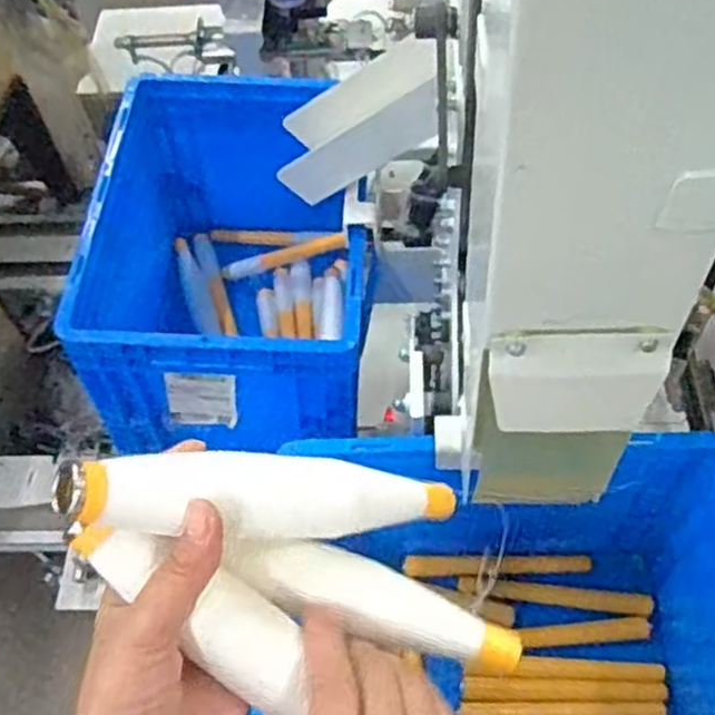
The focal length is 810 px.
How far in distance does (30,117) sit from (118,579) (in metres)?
1.706

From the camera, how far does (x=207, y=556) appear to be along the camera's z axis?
1.046 ft

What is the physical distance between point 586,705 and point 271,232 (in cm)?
75.7

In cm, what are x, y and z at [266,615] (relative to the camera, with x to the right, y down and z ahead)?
(-4.1, 11.7, 37.3)

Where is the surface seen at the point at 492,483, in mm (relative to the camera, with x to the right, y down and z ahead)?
(116, 108, 692)

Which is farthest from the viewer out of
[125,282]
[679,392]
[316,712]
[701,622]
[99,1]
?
[99,1]

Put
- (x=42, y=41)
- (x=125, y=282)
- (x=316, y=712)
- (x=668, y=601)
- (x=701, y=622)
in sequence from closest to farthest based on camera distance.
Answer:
(x=316, y=712)
(x=701, y=622)
(x=668, y=601)
(x=125, y=282)
(x=42, y=41)

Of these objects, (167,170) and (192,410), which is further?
(167,170)

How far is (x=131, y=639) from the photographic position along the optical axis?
1.016ft

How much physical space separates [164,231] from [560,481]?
0.659m

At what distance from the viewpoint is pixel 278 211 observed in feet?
4.051

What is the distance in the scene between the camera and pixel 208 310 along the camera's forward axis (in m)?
1.113

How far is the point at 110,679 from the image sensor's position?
1.015 feet

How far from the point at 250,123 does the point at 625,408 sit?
33.52 inches

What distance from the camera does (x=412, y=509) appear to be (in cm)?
40.7

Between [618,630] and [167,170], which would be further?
[167,170]

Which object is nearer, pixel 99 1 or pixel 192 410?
pixel 192 410

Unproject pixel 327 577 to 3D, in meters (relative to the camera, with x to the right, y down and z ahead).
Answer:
(-0.014, 0.102, 0.378)

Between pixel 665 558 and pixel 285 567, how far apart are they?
588 mm

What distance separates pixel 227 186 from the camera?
3.811ft

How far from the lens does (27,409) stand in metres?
1.545

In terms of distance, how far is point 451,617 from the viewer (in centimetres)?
38.9

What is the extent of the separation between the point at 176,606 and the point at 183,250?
0.886 m
